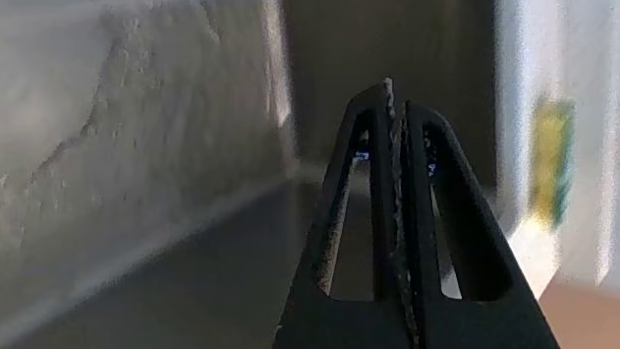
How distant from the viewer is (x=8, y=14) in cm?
39.8

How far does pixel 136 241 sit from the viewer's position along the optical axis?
0.499m

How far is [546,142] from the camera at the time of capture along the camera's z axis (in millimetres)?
519

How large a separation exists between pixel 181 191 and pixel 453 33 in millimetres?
253

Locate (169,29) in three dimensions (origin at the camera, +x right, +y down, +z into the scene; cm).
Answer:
(-11.0, -11.4, 50.5)

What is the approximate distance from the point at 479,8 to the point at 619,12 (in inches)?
5.71

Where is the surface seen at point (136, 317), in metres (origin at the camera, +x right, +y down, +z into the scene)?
(-0.116, 0.095, 0.438)

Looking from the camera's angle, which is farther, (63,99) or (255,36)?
(255,36)

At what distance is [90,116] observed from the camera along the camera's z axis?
1.500 feet

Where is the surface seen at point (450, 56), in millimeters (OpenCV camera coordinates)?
(111, -93, 498)

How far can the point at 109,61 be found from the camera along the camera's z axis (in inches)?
18.25

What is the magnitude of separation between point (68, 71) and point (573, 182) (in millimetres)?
430

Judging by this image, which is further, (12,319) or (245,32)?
(245,32)

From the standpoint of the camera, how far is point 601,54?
542 millimetres

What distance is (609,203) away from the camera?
58.1cm

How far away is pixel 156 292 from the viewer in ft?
1.521

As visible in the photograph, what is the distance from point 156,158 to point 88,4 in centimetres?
12.9

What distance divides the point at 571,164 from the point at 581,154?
13 mm

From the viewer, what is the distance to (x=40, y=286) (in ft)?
1.426

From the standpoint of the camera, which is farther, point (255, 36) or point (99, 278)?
point (255, 36)

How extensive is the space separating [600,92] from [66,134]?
43.7cm
